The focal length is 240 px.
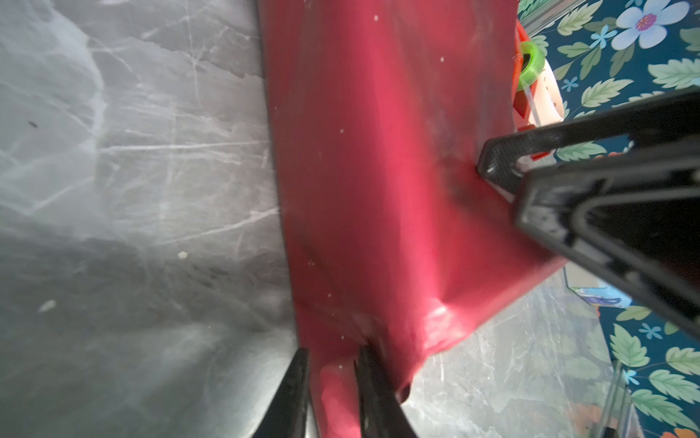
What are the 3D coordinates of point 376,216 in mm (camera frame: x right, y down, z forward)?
(12, -1, 74)

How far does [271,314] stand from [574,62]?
80.4 centimetres

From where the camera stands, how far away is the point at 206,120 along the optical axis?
11.9cm

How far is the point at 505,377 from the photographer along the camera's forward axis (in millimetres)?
236

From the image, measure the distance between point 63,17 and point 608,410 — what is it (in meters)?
0.740

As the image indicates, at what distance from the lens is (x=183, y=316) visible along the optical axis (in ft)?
0.325

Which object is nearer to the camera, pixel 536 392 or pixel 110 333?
pixel 110 333

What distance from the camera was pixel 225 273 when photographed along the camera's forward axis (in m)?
0.111

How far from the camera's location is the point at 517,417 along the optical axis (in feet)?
0.772

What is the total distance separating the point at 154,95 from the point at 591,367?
0.645 metres

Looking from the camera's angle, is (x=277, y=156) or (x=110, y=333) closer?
(x=110, y=333)

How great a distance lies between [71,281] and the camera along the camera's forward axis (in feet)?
0.273

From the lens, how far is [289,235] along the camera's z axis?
127 millimetres

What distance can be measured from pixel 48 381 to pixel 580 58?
0.874m

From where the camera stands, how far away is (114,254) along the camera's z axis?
91 millimetres

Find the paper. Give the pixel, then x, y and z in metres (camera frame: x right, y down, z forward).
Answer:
(378, 152), at (0.012, -0.019, 0.073)

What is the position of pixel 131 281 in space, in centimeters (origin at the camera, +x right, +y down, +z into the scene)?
(-7.7, 2.1, 9.2)
